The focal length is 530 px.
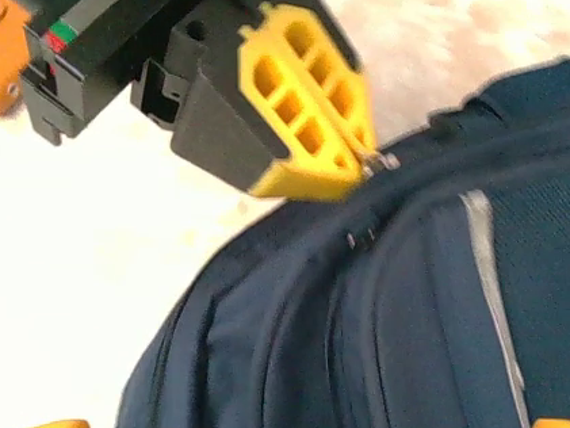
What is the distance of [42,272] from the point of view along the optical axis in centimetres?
30.4

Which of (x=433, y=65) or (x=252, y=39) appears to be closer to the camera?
(x=252, y=39)

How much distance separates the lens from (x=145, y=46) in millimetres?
154

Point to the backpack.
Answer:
[419,365]

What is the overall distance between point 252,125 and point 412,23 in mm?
294

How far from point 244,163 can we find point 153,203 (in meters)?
0.171

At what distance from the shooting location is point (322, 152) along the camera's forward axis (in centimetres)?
17.3

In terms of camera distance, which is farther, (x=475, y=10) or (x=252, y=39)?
(x=475, y=10)

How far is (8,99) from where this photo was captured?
34.3 cm

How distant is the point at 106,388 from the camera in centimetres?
27.8

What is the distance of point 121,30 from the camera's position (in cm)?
14.3

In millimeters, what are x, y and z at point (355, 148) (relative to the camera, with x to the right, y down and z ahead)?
(24, -22, 181)

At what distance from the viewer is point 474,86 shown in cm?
38.2

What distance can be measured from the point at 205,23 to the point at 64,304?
0.665 ft

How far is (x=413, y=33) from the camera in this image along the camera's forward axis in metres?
0.401

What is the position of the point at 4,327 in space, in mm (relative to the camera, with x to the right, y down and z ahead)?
(-151, 61, 290)

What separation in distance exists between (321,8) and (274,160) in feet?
0.178

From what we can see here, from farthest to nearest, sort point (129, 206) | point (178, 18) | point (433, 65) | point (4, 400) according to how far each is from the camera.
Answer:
point (433, 65), point (129, 206), point (4, 400), point (178, 18)
